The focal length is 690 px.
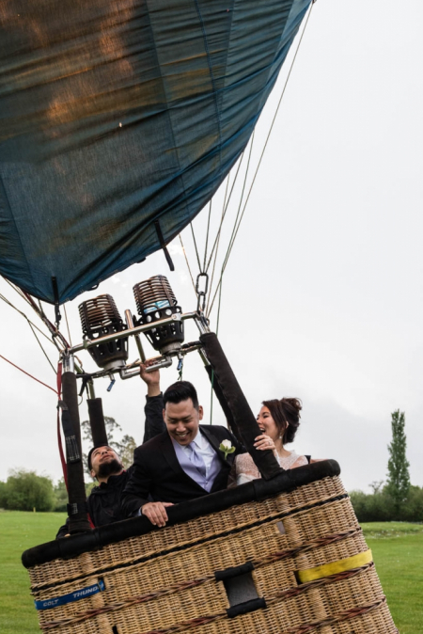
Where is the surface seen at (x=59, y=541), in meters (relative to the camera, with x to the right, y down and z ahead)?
(-0.60, 0.89, 2.66)

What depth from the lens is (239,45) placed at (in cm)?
436

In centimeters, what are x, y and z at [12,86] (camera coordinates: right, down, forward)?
(-121, -140, 417)

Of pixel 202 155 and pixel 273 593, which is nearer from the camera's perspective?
pixel 273 593

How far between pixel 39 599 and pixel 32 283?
2552mm

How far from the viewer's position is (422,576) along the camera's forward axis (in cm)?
1088

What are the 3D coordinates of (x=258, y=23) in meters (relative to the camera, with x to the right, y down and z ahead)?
(0.29, -1.82, 4.38)

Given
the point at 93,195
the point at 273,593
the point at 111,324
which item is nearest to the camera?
the point at 273,593

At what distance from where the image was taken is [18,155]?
4.30m

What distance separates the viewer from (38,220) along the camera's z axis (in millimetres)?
4464

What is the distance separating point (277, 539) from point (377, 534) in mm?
20491

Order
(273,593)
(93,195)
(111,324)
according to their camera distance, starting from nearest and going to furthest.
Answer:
1. (273,593)
2. (111,324)
3. (93,195)

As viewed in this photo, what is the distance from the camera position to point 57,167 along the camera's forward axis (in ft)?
14.3

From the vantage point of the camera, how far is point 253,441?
286cm

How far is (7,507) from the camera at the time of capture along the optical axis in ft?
175

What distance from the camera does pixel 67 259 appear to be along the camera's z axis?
15.1 feet

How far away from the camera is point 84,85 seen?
4212 mm

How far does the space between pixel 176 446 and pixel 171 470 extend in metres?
0.12

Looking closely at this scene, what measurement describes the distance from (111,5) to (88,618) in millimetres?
3335

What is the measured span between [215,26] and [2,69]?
1307 millimetres

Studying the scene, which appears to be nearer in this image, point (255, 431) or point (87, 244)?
point (255, 431)

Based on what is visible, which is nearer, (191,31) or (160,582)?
(160,582)

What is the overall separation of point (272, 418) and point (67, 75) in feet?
7.82
